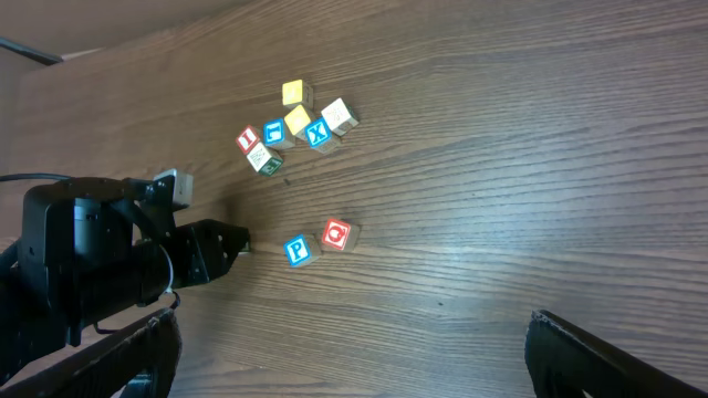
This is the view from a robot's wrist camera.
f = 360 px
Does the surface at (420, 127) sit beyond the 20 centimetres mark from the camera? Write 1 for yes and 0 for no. 1
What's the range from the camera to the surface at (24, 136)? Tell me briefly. Roughly 78.5 centimetres.
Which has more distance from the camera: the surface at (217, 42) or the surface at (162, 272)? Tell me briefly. The surface at (217, 42).
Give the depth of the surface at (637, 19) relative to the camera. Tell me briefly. 34.2 centimetres or so.
